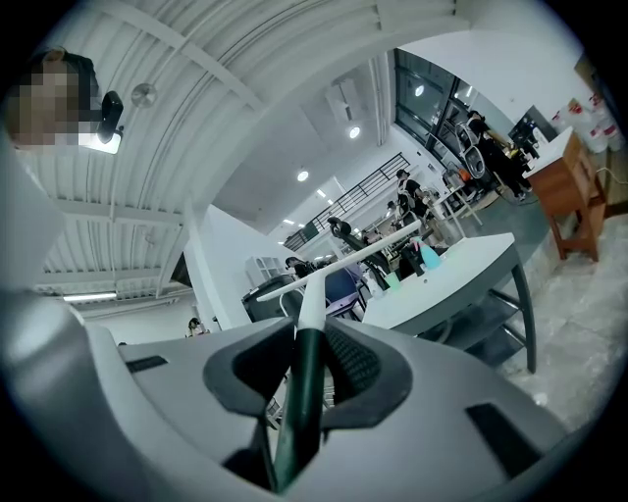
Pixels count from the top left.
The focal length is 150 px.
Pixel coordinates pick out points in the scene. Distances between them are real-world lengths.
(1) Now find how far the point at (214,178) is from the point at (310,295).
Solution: 1.87 meters
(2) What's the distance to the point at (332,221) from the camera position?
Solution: 1.10 meters
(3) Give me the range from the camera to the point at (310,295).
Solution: 0.13 meters
